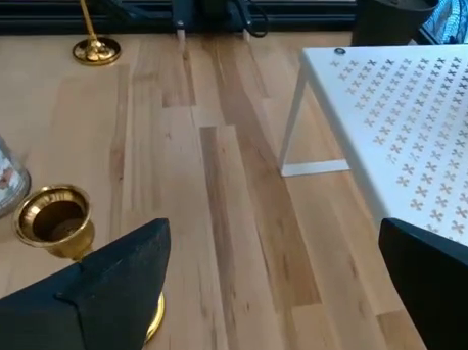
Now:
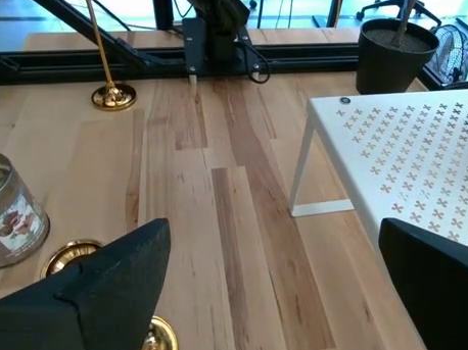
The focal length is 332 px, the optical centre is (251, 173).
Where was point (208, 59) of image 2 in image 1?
[198, 13]
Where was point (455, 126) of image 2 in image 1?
[452, 80]
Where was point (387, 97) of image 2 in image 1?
[384, 49]
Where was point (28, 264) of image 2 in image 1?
[8, 220]
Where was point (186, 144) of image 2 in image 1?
[173, 101]
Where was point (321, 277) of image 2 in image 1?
[309, 235]
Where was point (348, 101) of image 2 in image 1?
[343, 52]
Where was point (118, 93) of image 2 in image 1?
[100, 46]
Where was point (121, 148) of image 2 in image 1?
[104, 104]
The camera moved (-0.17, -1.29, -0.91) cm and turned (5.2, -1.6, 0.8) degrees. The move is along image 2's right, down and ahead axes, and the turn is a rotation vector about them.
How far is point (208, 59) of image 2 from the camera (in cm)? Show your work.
Match in image 1: (198, 13)
Lens distortion: small
Without the rotation = (198, 13) rotated by (-5.2, 1.6, -0.8) degrees = (207, 50)
Parallax in y = 50 - 59 = -9 px, too small to triangulate
Estimated depth ≈ 57.2 cm
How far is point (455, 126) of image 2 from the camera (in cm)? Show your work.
Match in image 1: (452, 80)
Lens distortion: small
Without the rotation = (452, 80) rotated by (-5.2, 1.6, -0.8) degrees = (459, 108)
Parallax in y = 108 - 126 = -18 px
Pixels from centre = 108 - 173 = -65 px
Depth = (focal length * move down - pixels from centre * move ahead) / parallax = (332 * (-1.29) - (-65) * (-0.91)) / (-18) = (-428.28 - 59.15) / (-18) = -487.43 / (-18) = 27.1 cm
